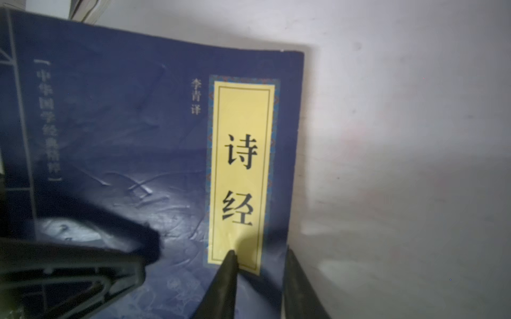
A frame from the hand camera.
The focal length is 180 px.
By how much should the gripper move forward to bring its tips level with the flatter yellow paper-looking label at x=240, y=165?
1.6 centimetres more.
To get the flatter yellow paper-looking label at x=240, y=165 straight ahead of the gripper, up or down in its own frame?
Move up.
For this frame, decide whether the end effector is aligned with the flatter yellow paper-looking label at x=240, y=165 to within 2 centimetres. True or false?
false
